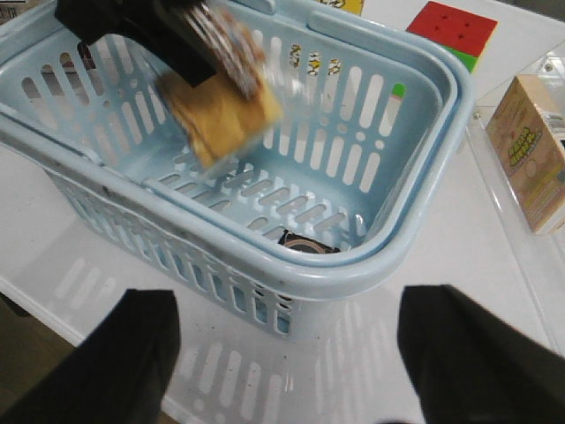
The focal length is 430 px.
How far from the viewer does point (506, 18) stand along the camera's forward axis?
714mm

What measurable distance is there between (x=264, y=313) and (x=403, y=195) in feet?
0.591

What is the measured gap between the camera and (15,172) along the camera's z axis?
472 mm

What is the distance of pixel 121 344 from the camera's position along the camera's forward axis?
0.276 feet

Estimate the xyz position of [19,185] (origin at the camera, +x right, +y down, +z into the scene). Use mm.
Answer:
(-274, -18, 463)

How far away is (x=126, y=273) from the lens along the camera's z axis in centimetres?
40.8

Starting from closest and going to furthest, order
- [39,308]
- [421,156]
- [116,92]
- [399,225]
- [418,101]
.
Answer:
[399,225] < [421,156] < [418,101] < [39,308] < [116,92]

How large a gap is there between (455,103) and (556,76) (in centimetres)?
27.2

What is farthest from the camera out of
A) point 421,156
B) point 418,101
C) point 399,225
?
point 418,101

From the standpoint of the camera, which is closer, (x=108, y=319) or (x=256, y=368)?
(x=108, y=319)

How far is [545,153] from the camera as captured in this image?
0.431 meters

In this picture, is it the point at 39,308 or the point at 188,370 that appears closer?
the point at 188,370

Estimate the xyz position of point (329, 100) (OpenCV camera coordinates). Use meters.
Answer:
(0.045, -0.092, 0.393)

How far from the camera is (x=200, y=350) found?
1.211 ft

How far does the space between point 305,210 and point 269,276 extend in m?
0.248

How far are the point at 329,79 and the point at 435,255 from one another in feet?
0.672

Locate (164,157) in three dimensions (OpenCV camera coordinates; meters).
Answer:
(-0.129, -0.049, 0.489)

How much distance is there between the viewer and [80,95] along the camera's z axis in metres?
0.376

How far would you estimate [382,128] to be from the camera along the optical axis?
1.321 feet

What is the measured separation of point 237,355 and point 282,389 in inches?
1.81

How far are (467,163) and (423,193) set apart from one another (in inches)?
12.26

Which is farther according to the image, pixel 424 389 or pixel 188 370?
pixel 188 370

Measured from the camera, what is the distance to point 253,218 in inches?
17.56
